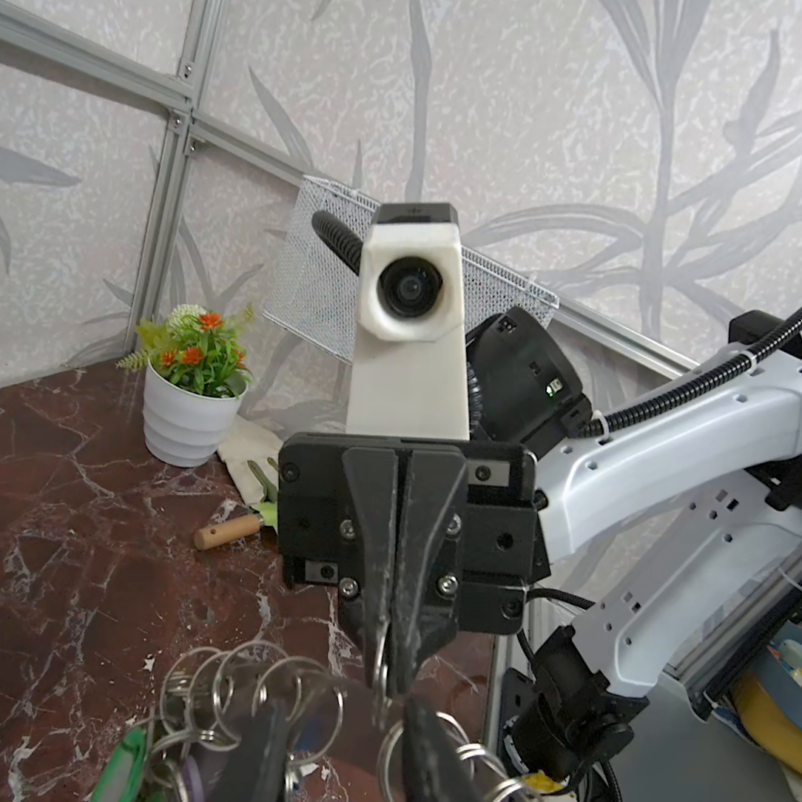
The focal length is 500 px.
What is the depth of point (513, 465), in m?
0.20
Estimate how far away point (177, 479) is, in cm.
65.1
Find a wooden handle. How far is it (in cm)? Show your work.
Position in the image: (217, 534)
Opposite edges: (194, 542), (262, 520)
Size in the image = sqrt((262 - 194)^2 + (542 - 520)^2) = 71 px
True size ≈ 8.6 cm
Depth = focal length * true size / size in the image = 500 * 8.6 / 71 = 60.6 cm
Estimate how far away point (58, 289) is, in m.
0.71
